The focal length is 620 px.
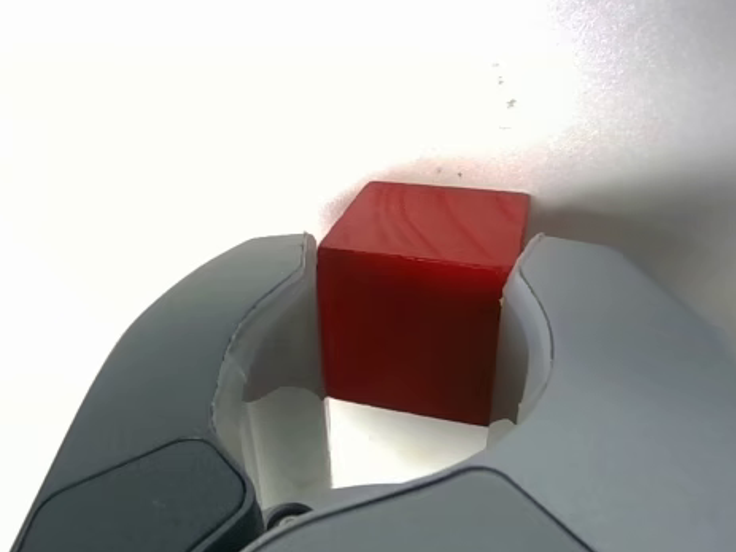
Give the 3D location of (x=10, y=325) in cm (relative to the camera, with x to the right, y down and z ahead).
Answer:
(-14.0, 1.9, 23.0)

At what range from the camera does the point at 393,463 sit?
20.9 centimetres

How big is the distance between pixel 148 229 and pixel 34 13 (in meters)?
0.067

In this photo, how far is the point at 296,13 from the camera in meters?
0.146

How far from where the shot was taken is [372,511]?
61mm

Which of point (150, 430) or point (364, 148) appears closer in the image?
point (150, 430)

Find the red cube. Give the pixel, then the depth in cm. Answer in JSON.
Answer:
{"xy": [422, 306], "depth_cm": 12.0}

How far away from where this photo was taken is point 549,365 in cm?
7.9

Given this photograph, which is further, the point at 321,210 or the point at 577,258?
the point at 321,210

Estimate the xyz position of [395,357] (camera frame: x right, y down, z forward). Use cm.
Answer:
(0.5, 1.6, 12.6)

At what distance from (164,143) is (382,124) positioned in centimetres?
6.4

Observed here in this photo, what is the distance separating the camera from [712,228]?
145 mm

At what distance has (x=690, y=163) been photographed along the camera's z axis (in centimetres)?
14.0

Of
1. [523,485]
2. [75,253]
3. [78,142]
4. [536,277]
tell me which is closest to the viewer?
[523,485]

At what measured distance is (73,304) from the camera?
21.4 cm

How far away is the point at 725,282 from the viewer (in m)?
0.151

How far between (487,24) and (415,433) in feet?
0.400

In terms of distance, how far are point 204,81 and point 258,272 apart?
0.077 m
